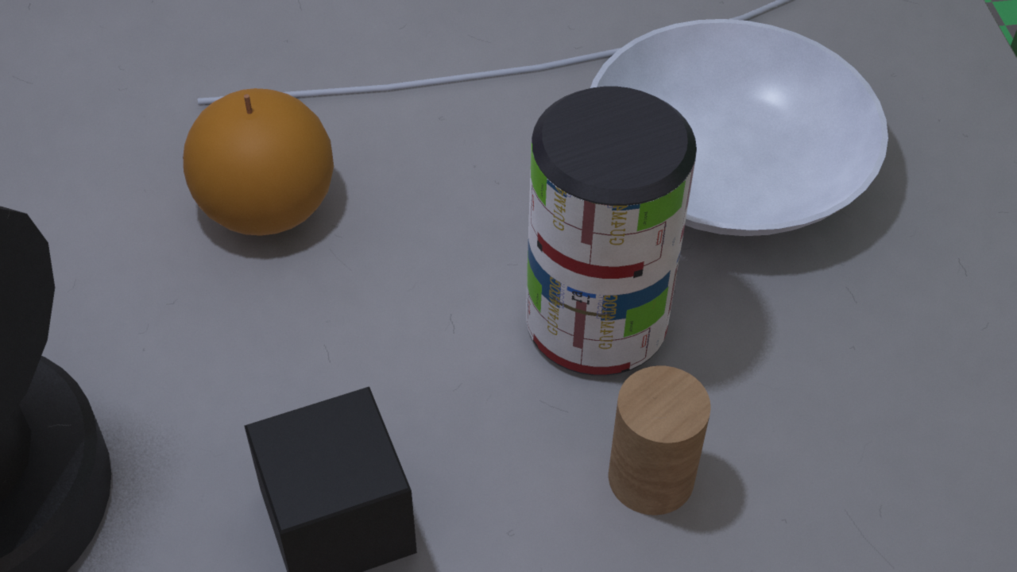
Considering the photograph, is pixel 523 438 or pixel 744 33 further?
pixel 744 33

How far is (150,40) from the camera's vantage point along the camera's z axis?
0.760 m

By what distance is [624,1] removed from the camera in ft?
2.577

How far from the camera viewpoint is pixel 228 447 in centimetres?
59.4

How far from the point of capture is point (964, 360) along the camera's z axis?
627mm

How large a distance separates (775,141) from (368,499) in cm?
31.2

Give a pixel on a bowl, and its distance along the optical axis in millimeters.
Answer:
[759,121], 719 millimeters

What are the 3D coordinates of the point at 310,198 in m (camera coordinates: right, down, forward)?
(-0.093, -0.041, 0.642)

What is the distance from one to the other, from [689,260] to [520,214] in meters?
0.086

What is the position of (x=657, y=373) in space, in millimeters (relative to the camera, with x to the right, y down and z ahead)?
(60, 35, 552)

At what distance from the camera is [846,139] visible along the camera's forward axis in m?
0.692

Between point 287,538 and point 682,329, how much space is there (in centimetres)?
21.8

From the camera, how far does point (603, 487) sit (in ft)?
1.913

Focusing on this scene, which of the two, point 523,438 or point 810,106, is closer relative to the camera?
point 523,438

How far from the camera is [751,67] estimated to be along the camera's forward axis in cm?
72.5

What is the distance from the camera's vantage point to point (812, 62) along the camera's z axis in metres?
0.712

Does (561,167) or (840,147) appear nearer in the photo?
(561,167)

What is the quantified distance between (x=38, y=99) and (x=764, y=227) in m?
0.388

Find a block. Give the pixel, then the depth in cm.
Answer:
[334,485], 52.2 cm
